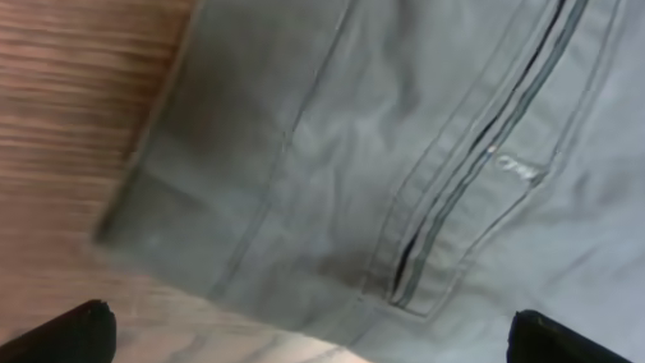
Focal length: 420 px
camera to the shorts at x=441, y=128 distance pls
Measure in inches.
Roughly 5.8 inches.
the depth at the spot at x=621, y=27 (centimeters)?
About 14.3 centimeters from the camera.
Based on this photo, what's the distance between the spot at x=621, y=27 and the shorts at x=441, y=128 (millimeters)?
Approximately 70 millimeters.
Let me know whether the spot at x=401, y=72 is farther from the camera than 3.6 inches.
yes
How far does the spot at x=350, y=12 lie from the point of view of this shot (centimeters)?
That's 13.3 centimeters.
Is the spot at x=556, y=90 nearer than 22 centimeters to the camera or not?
yes
